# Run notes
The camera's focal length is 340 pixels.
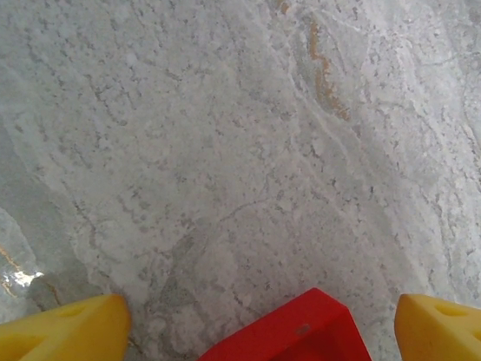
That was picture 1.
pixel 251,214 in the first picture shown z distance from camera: 10.2 centimetres
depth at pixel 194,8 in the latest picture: 10.2 centimetres
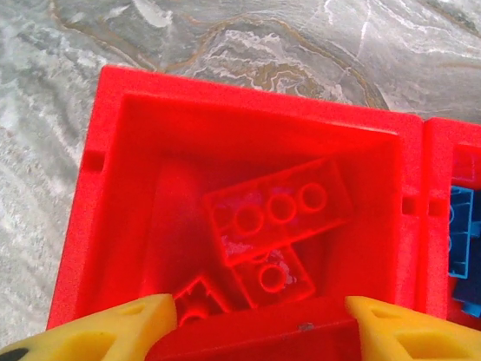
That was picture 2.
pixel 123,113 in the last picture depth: 12.2 centimetres
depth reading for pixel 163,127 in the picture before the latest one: 9.8 centimetres
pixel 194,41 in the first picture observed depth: 10.2 centimetres
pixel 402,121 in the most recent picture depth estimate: 12.6 centimetres
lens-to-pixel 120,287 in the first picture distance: 9.4 centimetres
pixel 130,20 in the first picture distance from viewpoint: 9.8 centimetres
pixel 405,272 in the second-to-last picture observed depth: 11.1 centimetres
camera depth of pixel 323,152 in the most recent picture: 15.5 centimetres
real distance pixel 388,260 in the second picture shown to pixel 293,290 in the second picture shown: 6.0 centimetres
